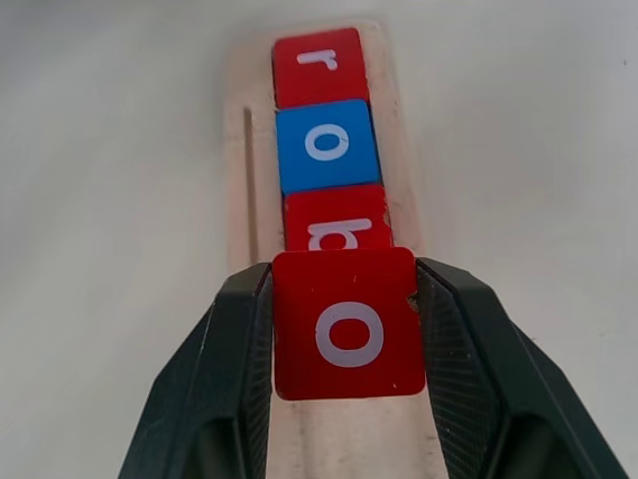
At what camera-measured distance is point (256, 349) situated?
71mm

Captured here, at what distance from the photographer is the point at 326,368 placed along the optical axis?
0.10 m

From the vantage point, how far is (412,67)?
15.8cm

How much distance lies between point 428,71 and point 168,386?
13.8 cm

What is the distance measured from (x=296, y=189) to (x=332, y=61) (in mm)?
49

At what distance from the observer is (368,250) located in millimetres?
97

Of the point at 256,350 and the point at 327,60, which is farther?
the point at 327,60

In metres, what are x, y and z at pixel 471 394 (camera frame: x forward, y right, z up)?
(0.066, 0.023, -0.023)

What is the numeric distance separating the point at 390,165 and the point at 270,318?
0.236 ft

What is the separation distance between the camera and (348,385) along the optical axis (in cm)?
9.4

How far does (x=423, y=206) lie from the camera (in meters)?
0.14

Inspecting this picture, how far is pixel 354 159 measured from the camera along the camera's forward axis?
0.441 feet

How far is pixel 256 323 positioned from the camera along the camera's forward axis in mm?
73

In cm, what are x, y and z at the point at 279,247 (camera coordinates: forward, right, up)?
(14.2, -1.3, -0.3)

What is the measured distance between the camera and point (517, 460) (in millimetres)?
61

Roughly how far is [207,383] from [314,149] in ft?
0.30

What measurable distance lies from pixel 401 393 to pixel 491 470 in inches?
1.25

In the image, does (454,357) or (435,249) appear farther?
(435,249)

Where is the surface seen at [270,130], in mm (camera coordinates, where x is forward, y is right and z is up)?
(155, -17, 38)

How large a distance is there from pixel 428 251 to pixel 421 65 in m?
0.07
